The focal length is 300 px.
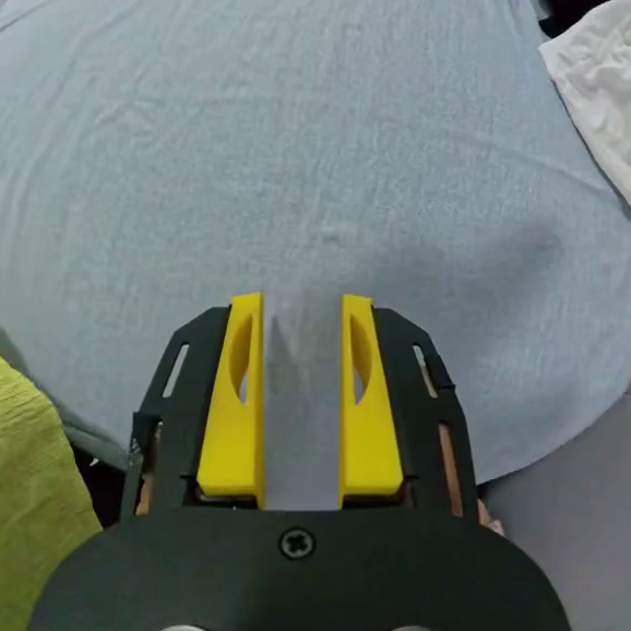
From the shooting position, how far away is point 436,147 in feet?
1.03

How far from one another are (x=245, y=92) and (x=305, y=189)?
0.15 meters

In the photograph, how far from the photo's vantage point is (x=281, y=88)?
0.31m

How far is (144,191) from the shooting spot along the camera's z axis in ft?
1.03

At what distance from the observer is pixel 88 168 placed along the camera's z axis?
310 mm

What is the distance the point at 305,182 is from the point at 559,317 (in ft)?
1.18

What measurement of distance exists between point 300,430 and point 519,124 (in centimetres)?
48.6

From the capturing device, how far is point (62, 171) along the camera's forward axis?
0.31 meters

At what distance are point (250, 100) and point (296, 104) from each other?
0.184 feet

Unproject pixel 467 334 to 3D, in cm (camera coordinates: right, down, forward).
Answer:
(17.4, 2.1, 32.4)

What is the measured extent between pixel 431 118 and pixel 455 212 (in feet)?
0.40

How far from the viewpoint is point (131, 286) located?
12.54 inches

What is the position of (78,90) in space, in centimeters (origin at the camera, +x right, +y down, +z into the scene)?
(-36.1, -34.7, 30.0)

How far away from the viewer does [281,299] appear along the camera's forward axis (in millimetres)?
321

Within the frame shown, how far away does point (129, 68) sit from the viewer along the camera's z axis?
30.1cm

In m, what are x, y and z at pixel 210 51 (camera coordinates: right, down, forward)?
(-0.138, -0.354, 0.303)

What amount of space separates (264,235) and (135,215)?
163mm

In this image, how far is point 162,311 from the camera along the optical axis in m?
0.32
